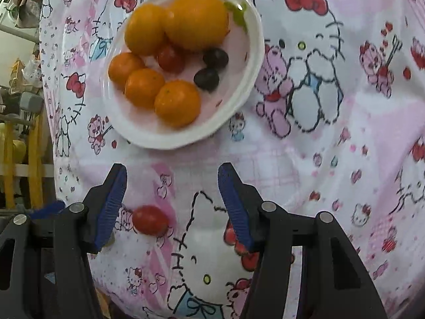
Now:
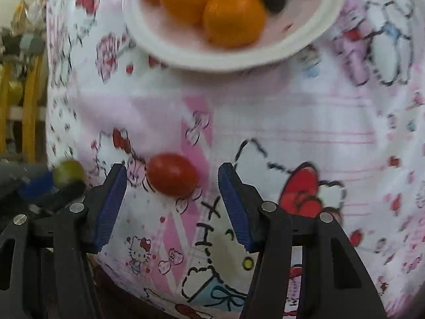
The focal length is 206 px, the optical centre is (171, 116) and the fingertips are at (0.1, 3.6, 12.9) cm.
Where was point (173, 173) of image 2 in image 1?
[149, 219]
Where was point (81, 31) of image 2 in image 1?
[74, 112]
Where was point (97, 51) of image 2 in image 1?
[89, 130]
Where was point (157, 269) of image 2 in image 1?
[148, 290]
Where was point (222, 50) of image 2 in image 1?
[171, 131]
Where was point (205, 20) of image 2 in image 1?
[156, 110]
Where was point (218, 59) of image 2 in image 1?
[168, 139]
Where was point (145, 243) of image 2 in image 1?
[138, 271]
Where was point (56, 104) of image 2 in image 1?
[62, 171]
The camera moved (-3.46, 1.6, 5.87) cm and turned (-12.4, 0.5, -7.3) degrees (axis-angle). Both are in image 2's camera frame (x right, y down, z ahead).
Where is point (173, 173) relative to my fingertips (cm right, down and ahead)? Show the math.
In image 1: (149, 219)
Lens distortion: too large to triangulate
Estimated depth ≈ 13.8 cm
Right of the camera = (x - centre x) × depth / focal length = (173 - 171) × 13.8 / 206 = 0.1 cm
Down from the camera = (y - centre y) × depth / focal length = (173 - 116) × 13.8 / 206 = 3.8 cm
Offset = (right, down, depth) - fingertips = (0.1, 3.8, 13.8) - (0.1, 3.6, 12.9) = (0.0, 0.2, 0.9) cm
Between the fingers? maybe
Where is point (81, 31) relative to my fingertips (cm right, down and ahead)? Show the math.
In image 1: (74, 112)
Lens distortion: too large to triangulate
Estimated depth ≈ 21.0 cm
Right of the camera ≈ -10.6 cm
Down from the camera ≈ -10.0 cm
Offset = (right, down, depth) - fingertips = (-10.6, -10.0, 21.0) - (0.1, 3.6, 12.9) = (-10.7, -13.6, 8.1) cm
Between the fingers? no
